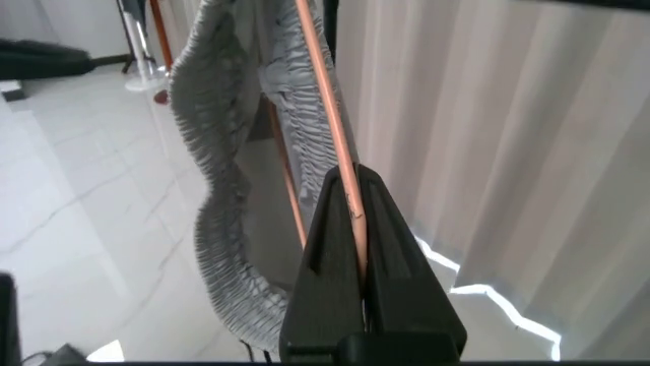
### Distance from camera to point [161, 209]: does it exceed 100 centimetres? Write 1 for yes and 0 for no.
1

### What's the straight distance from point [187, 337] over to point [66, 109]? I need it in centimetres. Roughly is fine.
253

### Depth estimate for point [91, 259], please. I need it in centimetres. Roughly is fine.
142

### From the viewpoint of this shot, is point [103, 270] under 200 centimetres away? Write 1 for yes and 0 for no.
1

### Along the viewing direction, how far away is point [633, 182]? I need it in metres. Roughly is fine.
0.80

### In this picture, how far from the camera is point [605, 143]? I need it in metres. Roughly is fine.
0.82

